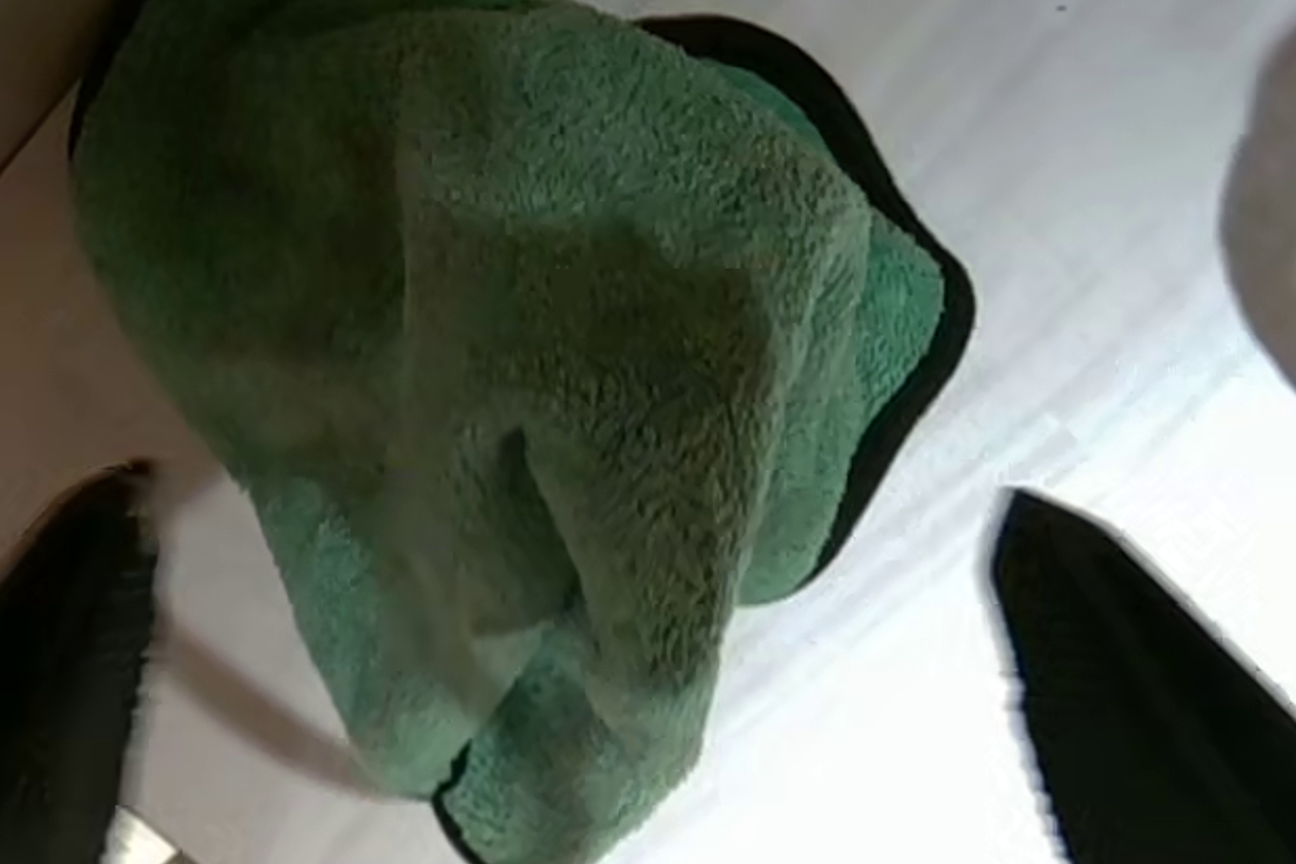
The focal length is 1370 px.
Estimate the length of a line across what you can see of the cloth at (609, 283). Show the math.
Physical size: about 13.5 cm
Edges: (239, 485), (869, 142)
Size in pixels = sqrt((869 - 239)^2 + (485 - 142)^2) = 717 px
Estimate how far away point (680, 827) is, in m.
0.31
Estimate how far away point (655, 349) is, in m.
0.17
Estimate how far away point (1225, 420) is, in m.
0.28
